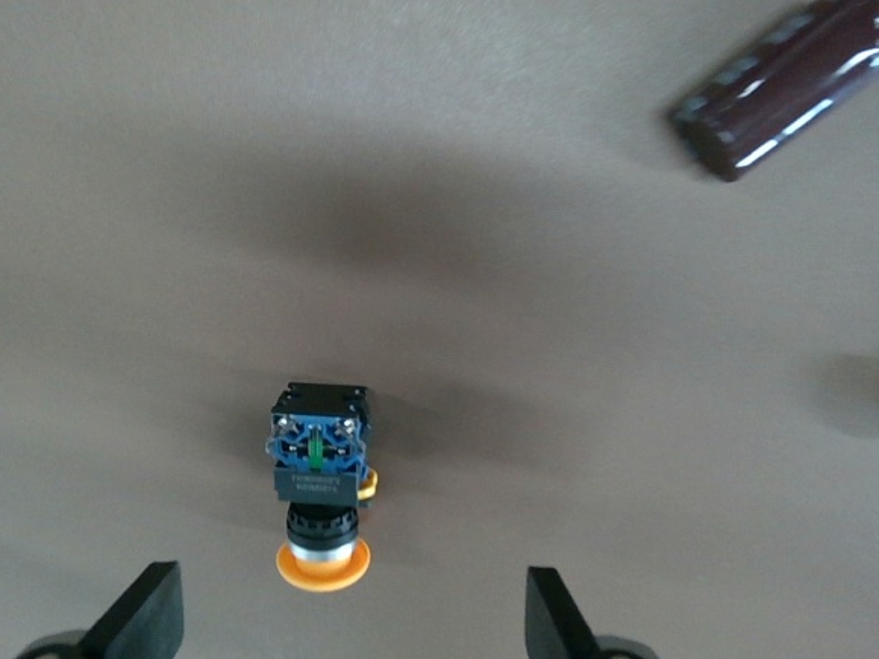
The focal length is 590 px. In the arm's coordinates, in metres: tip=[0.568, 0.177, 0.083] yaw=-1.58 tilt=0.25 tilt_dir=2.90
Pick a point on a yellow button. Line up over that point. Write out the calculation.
Yellow button: at (319, 476)
Spot straight below the gripper: (381, 436)
Offset right in the image ~ -0.021 m
Offset up in the image ~ -0.001 m
Image right, in the arm's axes = (cos(yaw), sin(yaw)) = (cos(-1.58), sin(-1.58)) = (-0.009, -1.000)
Image up, in the arm's axes = (-sin(yaw), cos(yaw)) = (1.000, -0.009)
Move = offset right * image right + offset up * image up = -0.021 * (-0.009, -1.000) + (-0.001) * (1.000, -0.009) = (-0.001, 0.021) m
Target = tip + move = (0.568, 0.177) + (-0.001, 0.021) = (0.567, 0.198) m
Distance to move = sqrt((-0.001)**2 + 0.021**2) = 0.021 m
Already lined up (within 0.02 m)? 0.021 >= 0.02, so no
